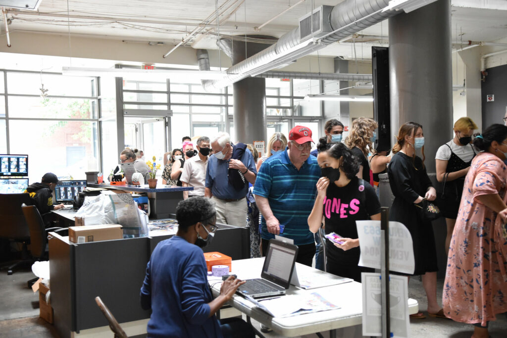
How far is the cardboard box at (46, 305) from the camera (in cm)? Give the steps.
Opposite edges: (44, 284), (46, 322)
Real size ~ 35.5 cm
Apparent size = sqrt((46 - 44)**2 + (322 - 284)**2) = 38 px
Focal length ~ 460 px
Depth = focal length * real size / apparent size = 460 * 35.5 / 38 = 429.7 cm
